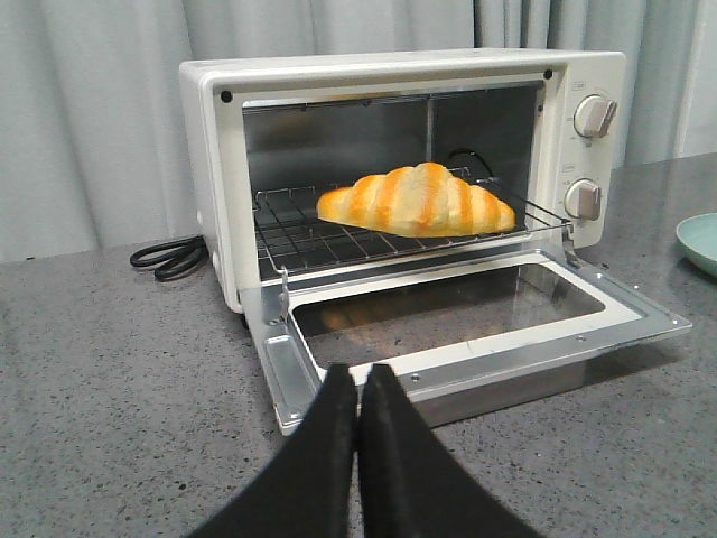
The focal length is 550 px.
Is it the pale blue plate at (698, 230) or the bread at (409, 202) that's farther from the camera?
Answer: the pale blue plate
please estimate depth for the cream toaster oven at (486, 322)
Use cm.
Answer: about 44.4 cm
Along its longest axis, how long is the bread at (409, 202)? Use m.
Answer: about 0.143 m
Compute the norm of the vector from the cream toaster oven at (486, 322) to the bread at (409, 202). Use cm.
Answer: about 11.9 cm
